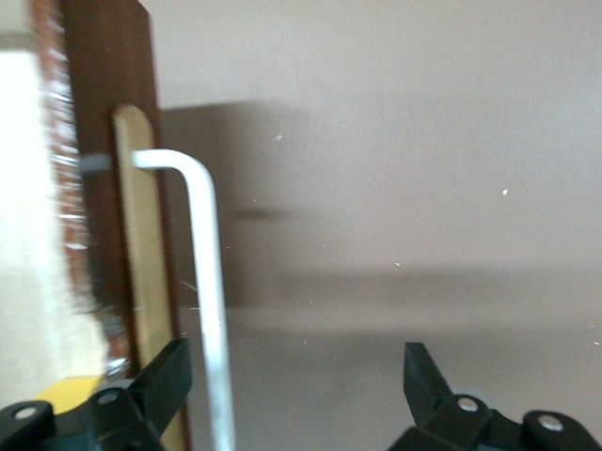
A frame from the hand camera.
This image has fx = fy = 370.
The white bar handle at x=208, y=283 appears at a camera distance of 0.17 m.
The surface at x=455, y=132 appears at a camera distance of 0.29 m.
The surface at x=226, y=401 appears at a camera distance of 0.18 m.
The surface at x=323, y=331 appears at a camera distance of 0.31 m.
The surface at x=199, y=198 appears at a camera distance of 0.16 m.
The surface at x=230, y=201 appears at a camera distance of 0.31 m.
